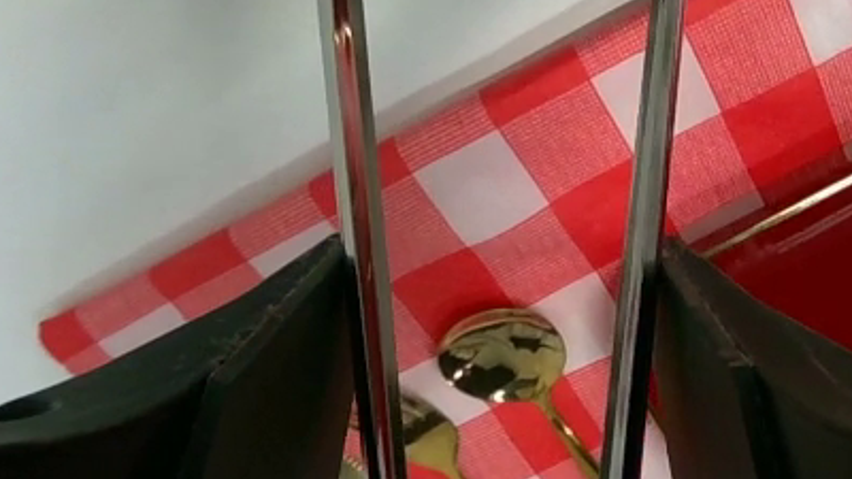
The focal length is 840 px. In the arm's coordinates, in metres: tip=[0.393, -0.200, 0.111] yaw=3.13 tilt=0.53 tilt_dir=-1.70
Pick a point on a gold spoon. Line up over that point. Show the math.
Gold spoon: pixel (503, 354)
Where the gripper would land: (491, 109)
Offset right in the image ≈ 0.002 m
Offset up in the image ≈ -0.081 m
Image right, in the arm's axes = (cos(yaw), sin(yaw)) = (cos(3.13), sin(3.13)) = (-1.000, 0.012)
Image up, in the arm's axes = (-sin(yaw), cos(yaw)) = (-0.012, -1.000)
Move = offset right · image right + offset up · image up = 0.002 · (-1.000, 0.012) + (-0.081) · (-0.012, -1.000) = (-0.001, 0.081) m
Goal = tip + move = (0.393, -0.200) + (-0.001, 0.081) = (0.392, -0.119) m
Length of the move = √((-0.001)² + 0.081²) = 0.081 m
Lined up to begin with (within 0.02 m)? 0.081 ≥ 0.02, so no
